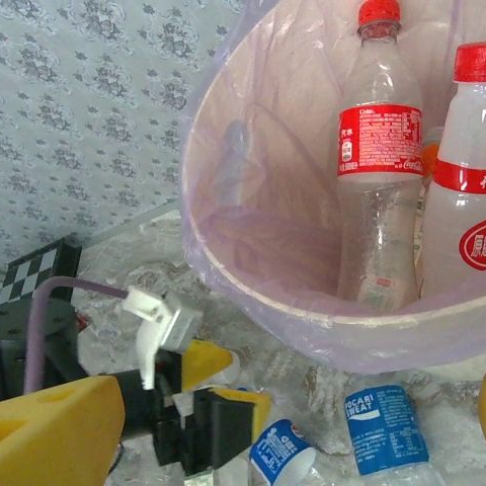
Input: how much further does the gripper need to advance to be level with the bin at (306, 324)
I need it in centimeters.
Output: 7.3 cm
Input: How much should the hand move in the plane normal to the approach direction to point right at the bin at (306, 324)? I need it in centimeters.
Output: 0.3 cm to the right, 3.4 cm down
